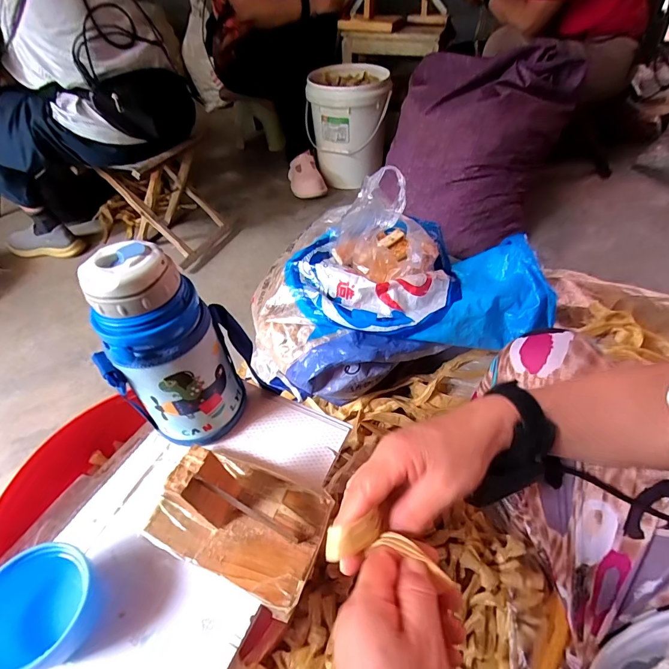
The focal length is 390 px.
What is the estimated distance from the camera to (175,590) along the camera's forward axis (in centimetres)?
30.8

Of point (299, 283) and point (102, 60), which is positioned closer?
point (299, 283)

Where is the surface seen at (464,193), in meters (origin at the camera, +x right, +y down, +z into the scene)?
(0.359, -0.390, 1.068)

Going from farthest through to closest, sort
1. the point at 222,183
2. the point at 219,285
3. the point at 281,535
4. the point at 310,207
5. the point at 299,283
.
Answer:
the point at 222,183, the point at 310,207, the point at 219,285, the point at 299,283, the point at 281,535

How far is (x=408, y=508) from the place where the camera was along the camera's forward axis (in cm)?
26.0

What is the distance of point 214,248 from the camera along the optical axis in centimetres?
123.8

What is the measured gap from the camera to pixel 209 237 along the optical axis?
1231 mm

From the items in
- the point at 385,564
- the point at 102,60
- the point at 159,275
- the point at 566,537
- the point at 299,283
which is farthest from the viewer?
the point at 102,60

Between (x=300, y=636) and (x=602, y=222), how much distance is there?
146.5cm

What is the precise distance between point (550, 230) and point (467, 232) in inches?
14.55

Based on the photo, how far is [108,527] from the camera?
1.125 ft

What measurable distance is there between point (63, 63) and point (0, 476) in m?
0.886

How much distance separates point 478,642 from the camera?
434 millimetres

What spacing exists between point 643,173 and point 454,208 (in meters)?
0.946

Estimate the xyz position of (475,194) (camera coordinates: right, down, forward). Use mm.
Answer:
(389, -386, 1064)

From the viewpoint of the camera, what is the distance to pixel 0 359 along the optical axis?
38.11 inches

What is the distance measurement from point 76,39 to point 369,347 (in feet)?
3.021

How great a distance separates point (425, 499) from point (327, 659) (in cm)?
32.8

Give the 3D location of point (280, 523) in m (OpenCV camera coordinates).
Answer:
(-0.045, 0.157, 0.322)

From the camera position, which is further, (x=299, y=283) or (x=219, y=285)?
(x=219, y=285)

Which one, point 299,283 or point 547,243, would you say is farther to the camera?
point 547,243

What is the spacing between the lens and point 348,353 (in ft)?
2.151

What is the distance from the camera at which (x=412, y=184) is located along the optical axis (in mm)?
1102
